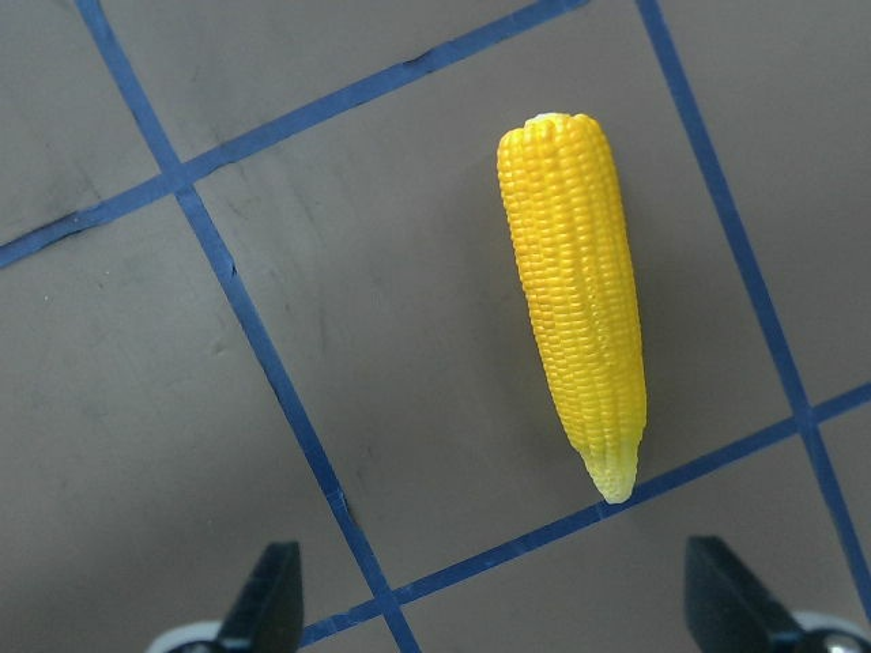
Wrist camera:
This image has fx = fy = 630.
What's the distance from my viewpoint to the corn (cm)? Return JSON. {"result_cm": 26.4}
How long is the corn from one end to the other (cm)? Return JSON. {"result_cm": 18.1}
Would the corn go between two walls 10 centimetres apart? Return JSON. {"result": true}
